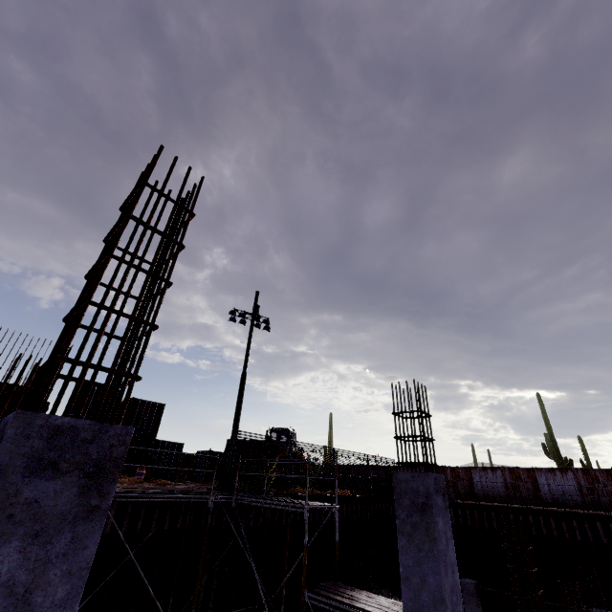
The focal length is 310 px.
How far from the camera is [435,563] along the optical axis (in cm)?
418

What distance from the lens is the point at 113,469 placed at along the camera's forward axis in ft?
6.03

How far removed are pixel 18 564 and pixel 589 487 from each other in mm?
26905

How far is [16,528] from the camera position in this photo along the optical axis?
1.49m

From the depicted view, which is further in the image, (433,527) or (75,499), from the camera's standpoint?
(433,527)

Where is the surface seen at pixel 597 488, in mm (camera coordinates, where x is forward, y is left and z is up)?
(16844, -16028, -10027)

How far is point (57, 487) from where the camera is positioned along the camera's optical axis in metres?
1.64

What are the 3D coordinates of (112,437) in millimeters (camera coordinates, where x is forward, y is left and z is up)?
(1883, 1191, -809)

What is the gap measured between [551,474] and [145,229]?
26987 millimetres

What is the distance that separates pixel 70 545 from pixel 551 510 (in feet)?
83.7

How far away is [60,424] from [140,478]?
20.4 m

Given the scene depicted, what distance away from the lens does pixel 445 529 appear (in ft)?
14.9

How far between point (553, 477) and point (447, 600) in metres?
22.2

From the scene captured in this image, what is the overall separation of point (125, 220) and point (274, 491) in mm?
17931

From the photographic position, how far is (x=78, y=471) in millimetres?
1719

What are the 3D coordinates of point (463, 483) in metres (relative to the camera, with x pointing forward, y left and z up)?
(22.83, -11.74, -13.23)

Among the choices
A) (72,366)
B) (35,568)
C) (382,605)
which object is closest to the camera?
(35,568)

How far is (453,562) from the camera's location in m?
4.43

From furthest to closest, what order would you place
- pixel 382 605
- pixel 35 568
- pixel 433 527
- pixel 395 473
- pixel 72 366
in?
pixel 382 605, pixel 395 473, pixel 433 527, pixel 72 366, pixel 35 568

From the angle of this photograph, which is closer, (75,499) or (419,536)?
(75,499)

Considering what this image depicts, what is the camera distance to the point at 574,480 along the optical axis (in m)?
19.0

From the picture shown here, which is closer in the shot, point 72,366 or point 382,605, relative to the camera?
point 72,366

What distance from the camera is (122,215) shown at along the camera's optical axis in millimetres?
2438
